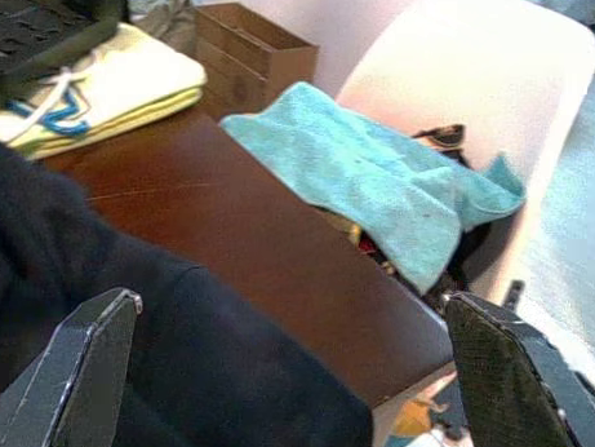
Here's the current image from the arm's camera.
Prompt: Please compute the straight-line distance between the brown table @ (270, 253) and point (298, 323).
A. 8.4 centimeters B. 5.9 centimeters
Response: B

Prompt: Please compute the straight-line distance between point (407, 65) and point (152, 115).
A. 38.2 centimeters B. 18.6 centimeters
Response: A

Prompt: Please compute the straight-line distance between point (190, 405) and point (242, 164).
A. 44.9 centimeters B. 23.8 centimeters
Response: B

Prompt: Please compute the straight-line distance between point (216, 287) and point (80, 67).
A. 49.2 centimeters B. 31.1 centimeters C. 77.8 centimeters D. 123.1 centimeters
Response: B

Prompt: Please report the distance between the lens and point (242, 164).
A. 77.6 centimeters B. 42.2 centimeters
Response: B

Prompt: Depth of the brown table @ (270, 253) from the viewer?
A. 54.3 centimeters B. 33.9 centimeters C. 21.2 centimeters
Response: B

